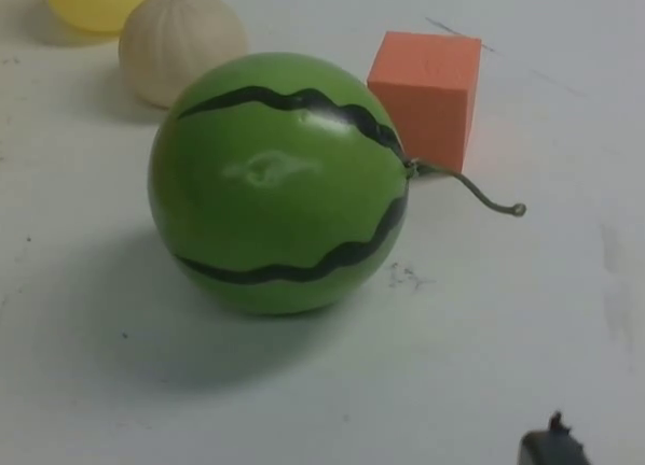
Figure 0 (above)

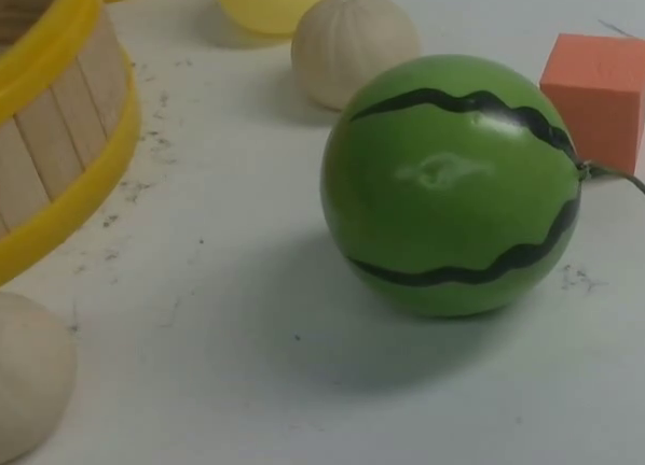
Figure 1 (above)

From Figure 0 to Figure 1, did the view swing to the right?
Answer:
no
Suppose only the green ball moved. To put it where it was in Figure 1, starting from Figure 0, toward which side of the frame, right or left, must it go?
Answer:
right
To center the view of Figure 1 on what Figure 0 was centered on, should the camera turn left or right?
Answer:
right
